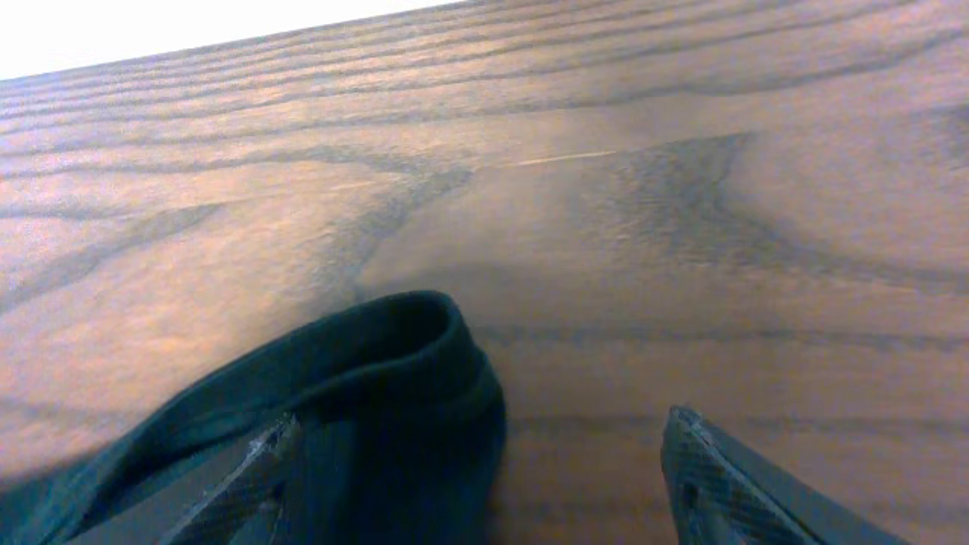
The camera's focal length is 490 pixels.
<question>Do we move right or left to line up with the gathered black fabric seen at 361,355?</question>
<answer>left</answer>
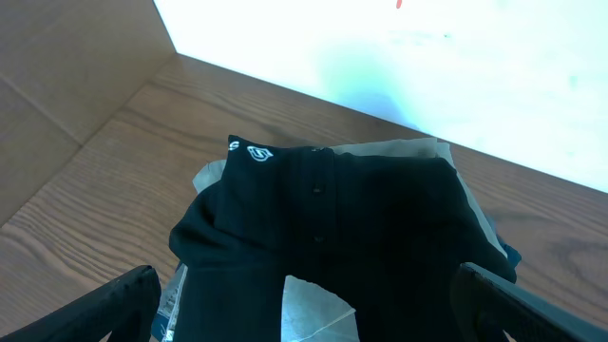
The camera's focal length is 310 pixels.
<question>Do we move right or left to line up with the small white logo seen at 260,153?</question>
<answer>left</answer>
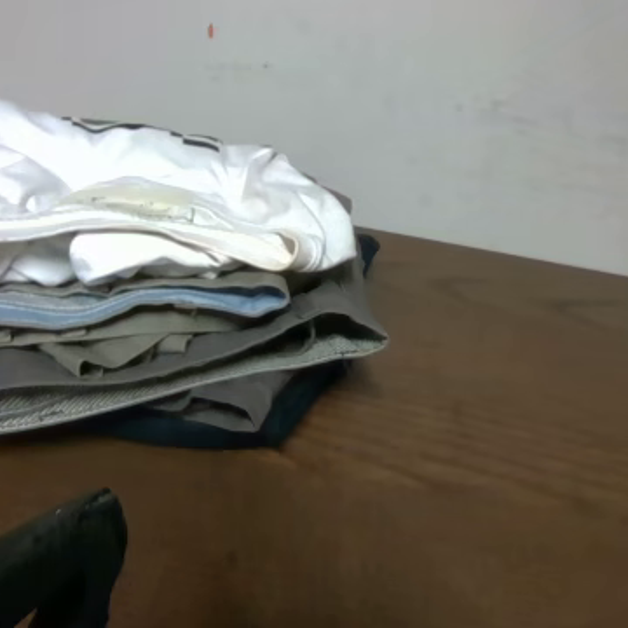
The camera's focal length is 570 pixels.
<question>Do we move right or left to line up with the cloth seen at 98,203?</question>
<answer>left</answer>
